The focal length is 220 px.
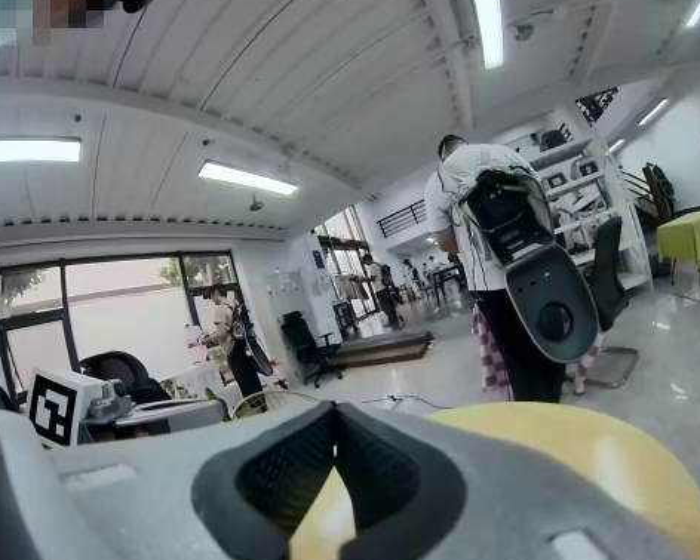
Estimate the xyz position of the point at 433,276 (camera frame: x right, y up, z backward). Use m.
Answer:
(1.852, 0.091, -4.839)

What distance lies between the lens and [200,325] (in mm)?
3149

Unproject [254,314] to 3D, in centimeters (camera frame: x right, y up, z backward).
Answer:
(-167.4, -60.6, -367.1)

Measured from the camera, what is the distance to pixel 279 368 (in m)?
3.345

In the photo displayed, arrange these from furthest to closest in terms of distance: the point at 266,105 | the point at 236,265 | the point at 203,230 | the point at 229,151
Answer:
the point at 236,265 > the point at 203,230 > the point at 229,151 > the point at 266,105

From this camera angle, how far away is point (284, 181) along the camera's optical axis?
244.2 centimetres

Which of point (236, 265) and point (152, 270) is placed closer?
point (152, 270)

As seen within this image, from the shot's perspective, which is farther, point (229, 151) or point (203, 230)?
point (203, 230)

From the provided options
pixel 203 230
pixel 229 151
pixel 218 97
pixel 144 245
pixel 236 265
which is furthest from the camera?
pixel 236 265

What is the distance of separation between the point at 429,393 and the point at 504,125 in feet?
12.976

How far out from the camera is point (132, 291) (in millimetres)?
2465

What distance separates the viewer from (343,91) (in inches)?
76.01

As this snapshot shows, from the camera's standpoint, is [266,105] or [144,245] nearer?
[266,105]

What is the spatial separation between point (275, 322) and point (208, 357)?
119.1 centimetres

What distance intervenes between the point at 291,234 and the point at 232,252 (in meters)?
1.321

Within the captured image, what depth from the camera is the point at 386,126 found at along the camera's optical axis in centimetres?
269.4

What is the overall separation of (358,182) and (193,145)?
268.7cm

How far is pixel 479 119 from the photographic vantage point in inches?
114.47

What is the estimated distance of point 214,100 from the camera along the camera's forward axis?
1464 mm

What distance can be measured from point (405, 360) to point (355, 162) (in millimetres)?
3089

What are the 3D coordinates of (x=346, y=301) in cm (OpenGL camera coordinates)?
(-7.5, -45.6, -473.1)

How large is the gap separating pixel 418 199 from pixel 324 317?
345.6 cm

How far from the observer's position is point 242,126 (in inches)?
73.77
